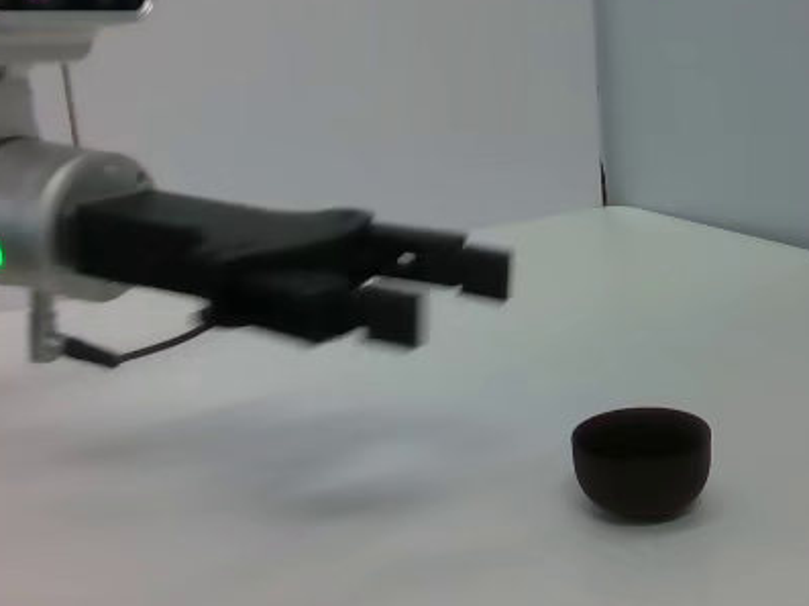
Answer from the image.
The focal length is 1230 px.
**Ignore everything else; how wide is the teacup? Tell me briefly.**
2 in, roughly.

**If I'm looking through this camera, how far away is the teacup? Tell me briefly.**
18 in from the camera.

